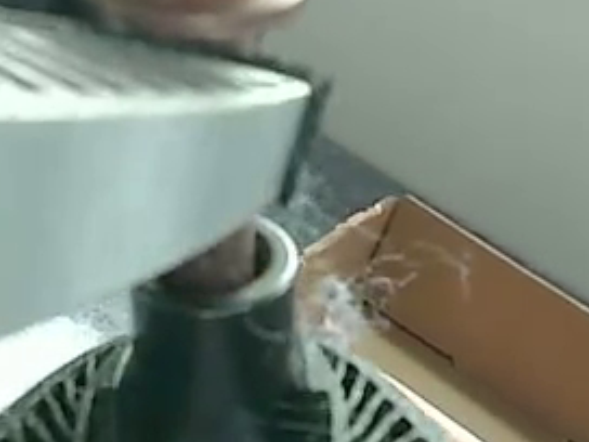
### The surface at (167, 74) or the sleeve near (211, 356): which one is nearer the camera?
The surface at (167, 74)

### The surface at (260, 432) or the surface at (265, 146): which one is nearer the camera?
The surface at (265, 146)

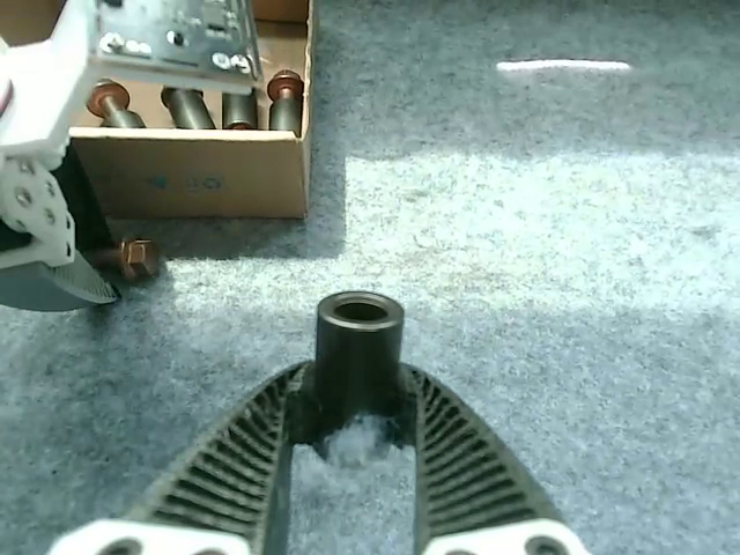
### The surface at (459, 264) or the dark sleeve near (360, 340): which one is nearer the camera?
The dark sleeve near (360, 340)

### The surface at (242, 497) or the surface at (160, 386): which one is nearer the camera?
The surface at (242, 497)

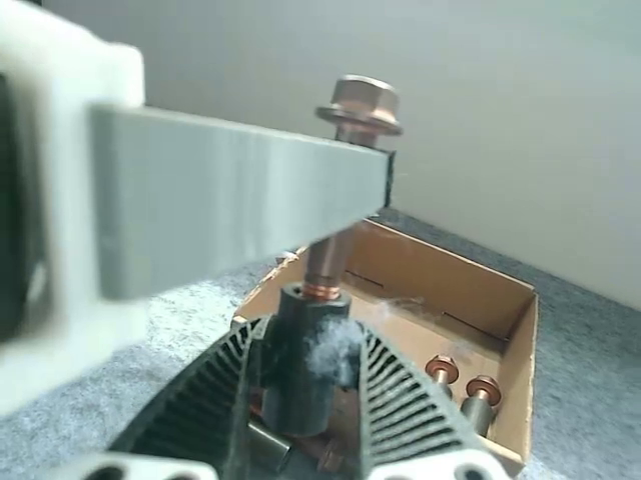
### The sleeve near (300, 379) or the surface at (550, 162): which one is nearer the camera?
The sleeve near (300, 379)

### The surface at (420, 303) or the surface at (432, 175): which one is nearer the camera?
The surface at (420, 303)

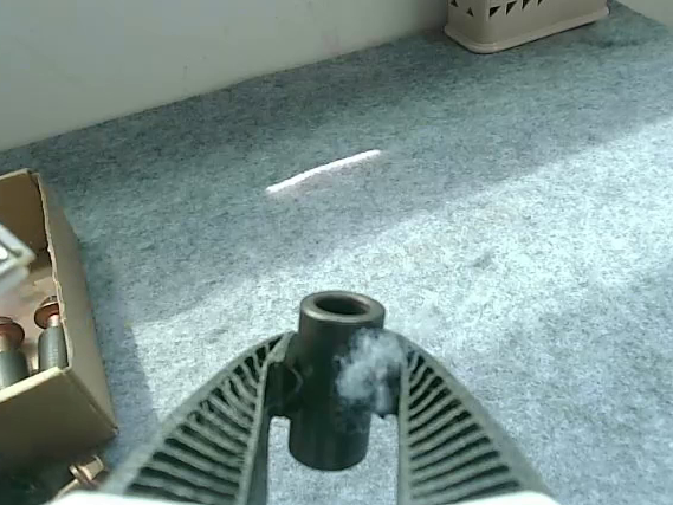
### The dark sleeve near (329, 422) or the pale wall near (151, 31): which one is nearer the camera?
The dark sleeve

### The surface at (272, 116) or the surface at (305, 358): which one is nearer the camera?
The surface at (305, 358)

